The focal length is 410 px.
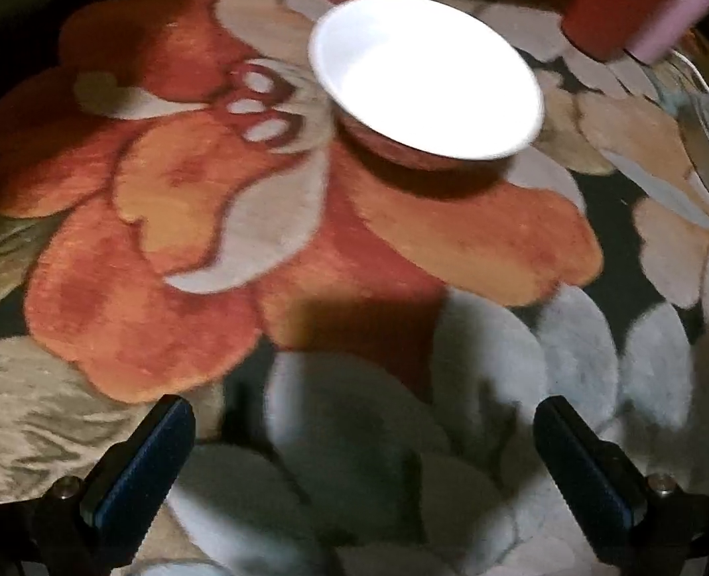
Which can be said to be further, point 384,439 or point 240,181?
point 240,181

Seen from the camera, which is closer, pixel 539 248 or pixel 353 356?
pixel 353 356

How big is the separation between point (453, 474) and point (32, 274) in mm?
225

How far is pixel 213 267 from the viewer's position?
0.175m

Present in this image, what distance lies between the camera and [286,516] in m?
0.151

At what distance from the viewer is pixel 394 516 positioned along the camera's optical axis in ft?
0.520

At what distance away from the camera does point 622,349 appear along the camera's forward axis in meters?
0.202

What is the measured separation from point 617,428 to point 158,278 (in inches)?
9.95

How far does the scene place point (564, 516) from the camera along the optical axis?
169 mm

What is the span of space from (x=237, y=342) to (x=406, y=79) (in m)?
0.162

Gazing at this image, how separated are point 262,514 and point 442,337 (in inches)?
4.45

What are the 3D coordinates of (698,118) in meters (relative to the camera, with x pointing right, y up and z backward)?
(0.318, 0.157, -0.253)

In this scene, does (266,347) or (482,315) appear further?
(482,315)

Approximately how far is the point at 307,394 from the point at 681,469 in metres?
0.251

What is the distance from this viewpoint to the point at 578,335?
0.651ft

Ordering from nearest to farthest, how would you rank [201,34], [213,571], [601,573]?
[213,571]
[601,573]
[201,34]

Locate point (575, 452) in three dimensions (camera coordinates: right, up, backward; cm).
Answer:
(5.2, -3.9, -8.1)

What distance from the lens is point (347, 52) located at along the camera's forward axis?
181mm

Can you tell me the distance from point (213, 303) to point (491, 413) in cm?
13.7

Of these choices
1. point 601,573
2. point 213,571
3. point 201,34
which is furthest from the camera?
point 201,34

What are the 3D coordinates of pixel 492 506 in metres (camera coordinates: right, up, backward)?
(0.065, -0.104, -0.166)

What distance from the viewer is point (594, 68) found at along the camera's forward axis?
278 mm

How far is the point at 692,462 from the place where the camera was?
0.190 meters
